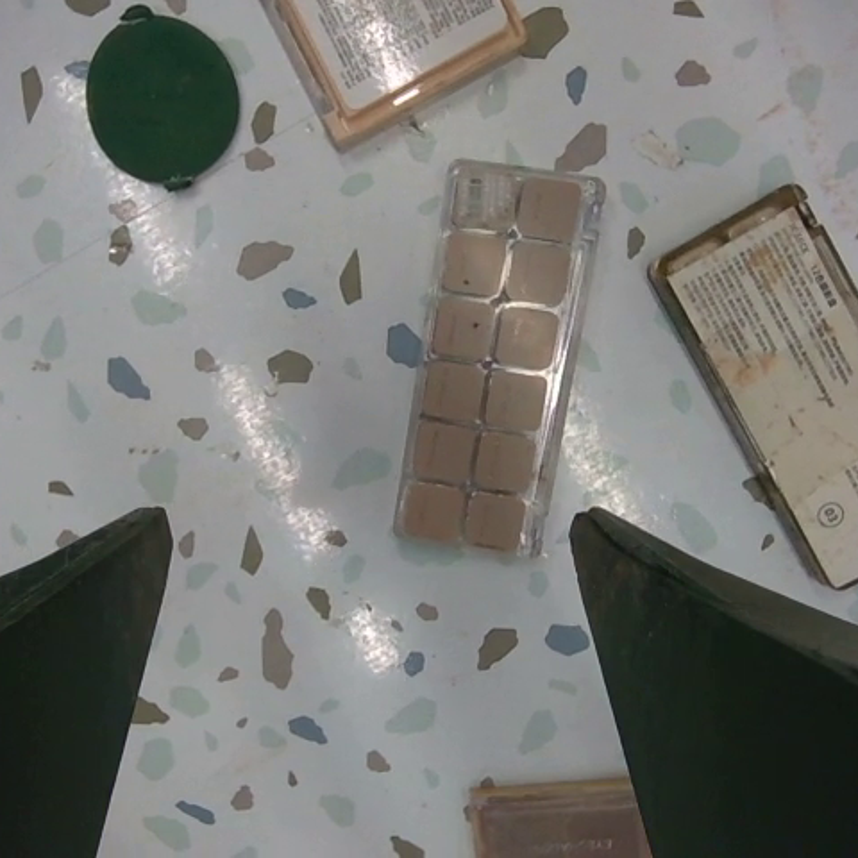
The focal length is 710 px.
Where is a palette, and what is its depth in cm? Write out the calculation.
Location: (521, 227)
Opposite edges: (469, 543), (528, 171)
Size in the image = √((528 − 469)² + (543 − 171)²) = 377 px
Real size ≈ 12.5 cm
Distance = focal length × real size ÷ size in the image = 710 × 12.5 ÷ 377 = 23.5 cm
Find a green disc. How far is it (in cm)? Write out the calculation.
Location: (163, 97)
Opposite edges: (91, 64), (233, 136)
Size in the image = √((233 − 91)² + (136 − 64)²) = 159 px
Real size ≈ 5.4 cm
Distance = focal length × real size ÷ size in the image = 710 × 5.4 ÷ 159 = 24.1 cm
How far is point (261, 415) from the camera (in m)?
0.255
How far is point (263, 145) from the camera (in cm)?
24.3
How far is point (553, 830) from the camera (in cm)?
25.8
